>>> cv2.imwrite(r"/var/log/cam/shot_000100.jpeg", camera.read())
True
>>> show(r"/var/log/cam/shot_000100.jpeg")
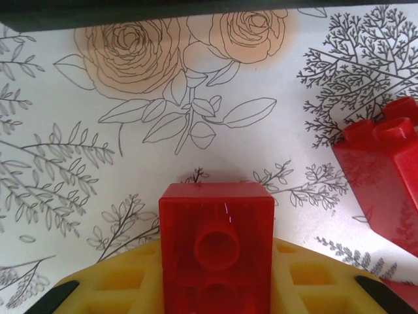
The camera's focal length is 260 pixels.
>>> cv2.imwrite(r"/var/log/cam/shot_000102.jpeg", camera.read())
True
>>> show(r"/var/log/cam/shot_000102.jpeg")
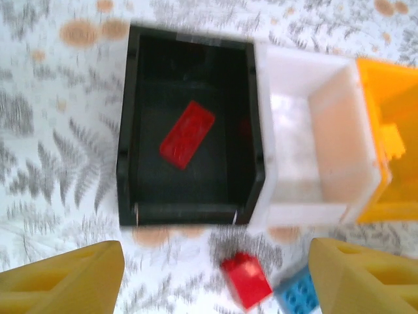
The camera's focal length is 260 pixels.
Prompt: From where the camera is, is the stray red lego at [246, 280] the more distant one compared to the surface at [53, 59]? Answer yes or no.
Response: No

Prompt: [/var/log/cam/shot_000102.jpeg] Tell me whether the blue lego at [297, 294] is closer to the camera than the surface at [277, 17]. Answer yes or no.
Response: Yes

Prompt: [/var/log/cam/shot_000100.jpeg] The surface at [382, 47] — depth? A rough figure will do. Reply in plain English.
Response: 4 in from the camera.

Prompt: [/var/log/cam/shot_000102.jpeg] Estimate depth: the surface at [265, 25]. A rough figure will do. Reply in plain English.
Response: Maybe 15 in.

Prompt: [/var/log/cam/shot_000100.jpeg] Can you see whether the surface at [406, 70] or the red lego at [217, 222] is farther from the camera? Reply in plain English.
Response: The surface at [406, 70] is further.

